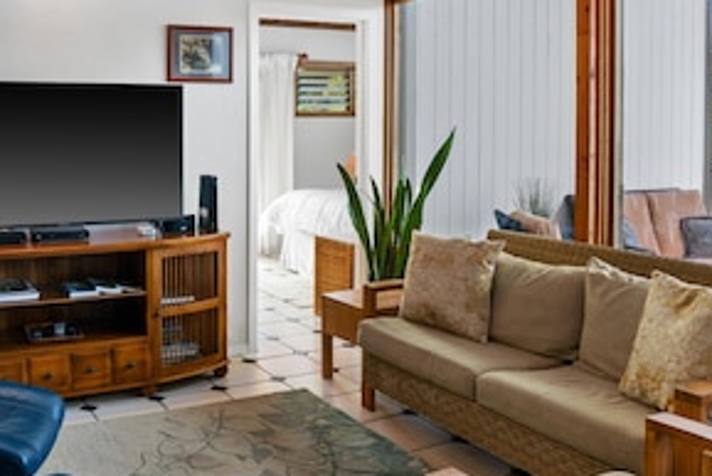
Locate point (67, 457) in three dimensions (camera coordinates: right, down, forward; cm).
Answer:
(-121, 92, 326)

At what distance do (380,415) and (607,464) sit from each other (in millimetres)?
1344

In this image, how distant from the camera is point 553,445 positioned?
2981 millimetres

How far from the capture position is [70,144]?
3.92m

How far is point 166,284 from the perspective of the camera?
416 cm

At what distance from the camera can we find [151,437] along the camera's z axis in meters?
3.52

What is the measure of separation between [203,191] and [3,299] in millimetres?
1225

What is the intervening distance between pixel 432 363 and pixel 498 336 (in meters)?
0.36

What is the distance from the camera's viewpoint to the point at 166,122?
4186 mm

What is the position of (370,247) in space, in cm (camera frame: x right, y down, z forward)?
(7, 5, 476)

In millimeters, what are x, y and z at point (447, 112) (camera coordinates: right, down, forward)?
(596, -864, 5484)

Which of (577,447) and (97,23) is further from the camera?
(97,23)

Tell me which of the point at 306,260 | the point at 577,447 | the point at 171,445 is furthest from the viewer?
the point at 306,260

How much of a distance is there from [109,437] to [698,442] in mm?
2343

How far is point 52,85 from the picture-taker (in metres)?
3.83

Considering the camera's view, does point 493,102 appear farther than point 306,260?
No

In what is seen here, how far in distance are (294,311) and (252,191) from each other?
4.76 feet

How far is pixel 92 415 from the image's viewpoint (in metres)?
3.77

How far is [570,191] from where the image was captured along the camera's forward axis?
4.88 metres

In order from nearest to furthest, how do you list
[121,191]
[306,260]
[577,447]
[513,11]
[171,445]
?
[577,447] < [171,445] < [121,191] < [513,11] < [306,260]

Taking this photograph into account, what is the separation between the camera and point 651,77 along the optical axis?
4222 millimetres

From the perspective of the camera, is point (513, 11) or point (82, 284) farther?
point (513, 11)

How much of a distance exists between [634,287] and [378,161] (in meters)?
2.40
